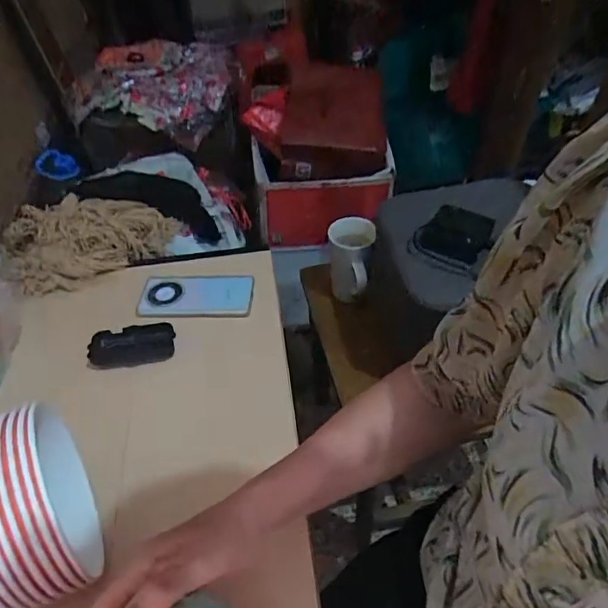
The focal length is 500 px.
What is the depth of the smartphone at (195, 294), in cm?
73.7
